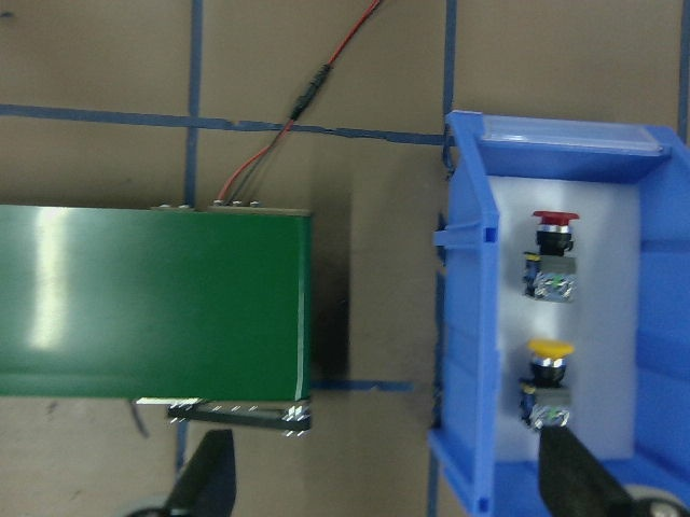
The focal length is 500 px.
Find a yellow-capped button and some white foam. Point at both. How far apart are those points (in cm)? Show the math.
Yellow-capped button: at (552, 349), depth ~ 42.5 cm
White foam: at (599, 322), depth ~ 46.1 cm
Difference across the image ~ 6.2 cm
Depth difference = 46.1 - 42.5 = 3.6 cm
Total distance = sqrt(difference across the image**2 + depth difference**2) = sqrt(6.2**2 + 3.6**2) = 7.2 cm
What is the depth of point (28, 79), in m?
0.448
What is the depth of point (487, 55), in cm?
47.8
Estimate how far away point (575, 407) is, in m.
0.461
